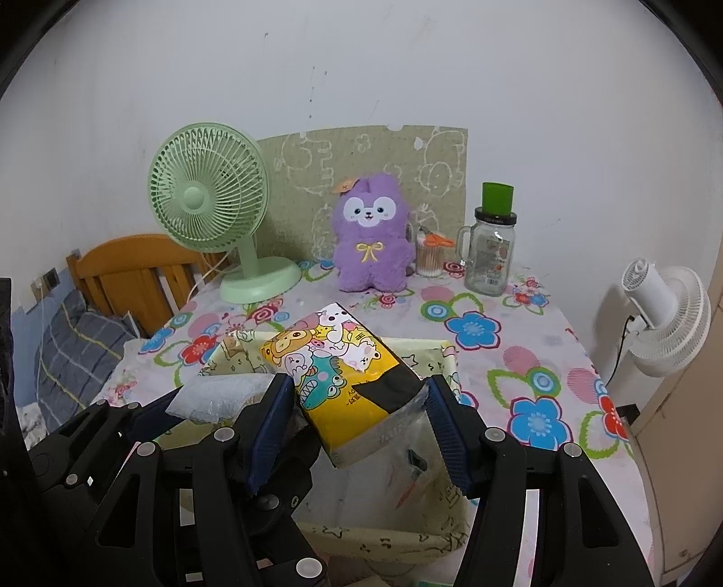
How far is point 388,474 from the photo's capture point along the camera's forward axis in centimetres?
20.3

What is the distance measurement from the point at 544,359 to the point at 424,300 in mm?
211

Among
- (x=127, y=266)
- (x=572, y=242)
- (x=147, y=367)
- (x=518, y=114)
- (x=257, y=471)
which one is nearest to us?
(x=257, y=471)

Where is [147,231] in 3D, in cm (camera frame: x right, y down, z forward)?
(-61.4, -22.7, 61.4)

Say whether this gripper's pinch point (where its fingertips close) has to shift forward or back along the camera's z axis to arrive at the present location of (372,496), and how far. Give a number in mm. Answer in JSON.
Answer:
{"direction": "forward", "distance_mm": 59}

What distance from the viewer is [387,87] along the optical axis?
1.293 feet

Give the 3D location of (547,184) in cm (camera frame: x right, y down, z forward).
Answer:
(38.9, -25.9, 43.6)

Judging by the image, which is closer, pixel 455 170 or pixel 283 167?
pixel 455 170

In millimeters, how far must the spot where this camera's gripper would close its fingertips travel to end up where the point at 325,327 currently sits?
34

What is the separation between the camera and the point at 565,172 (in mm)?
410

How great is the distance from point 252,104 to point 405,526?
0.70 meters

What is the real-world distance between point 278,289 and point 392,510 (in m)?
0.41

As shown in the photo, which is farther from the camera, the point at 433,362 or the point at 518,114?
the point at 518,114

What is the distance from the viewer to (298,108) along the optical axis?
43.4cm

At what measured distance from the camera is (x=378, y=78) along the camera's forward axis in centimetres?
38.5

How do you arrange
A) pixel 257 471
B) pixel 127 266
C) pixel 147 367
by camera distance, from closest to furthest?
pixel 257 471 → pixel 147 367 → pixel 127 266

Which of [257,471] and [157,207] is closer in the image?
[257,471]

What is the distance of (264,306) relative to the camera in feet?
1.51

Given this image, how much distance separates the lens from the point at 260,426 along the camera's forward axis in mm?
78

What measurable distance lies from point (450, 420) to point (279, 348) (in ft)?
0.27

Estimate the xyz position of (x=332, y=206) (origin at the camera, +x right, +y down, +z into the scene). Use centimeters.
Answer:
(-5.6, -21.3, 54.5)

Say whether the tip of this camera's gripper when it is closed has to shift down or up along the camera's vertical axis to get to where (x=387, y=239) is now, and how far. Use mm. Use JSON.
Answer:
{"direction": "up", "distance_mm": 150}

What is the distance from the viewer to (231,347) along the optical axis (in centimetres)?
22.7

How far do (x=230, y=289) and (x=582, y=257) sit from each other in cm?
77.8

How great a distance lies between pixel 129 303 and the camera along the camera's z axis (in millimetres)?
754

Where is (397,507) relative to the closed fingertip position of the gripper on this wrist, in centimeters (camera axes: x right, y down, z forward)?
(2.9, 12.0, 4.9)

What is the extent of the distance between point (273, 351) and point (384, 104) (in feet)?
1.65
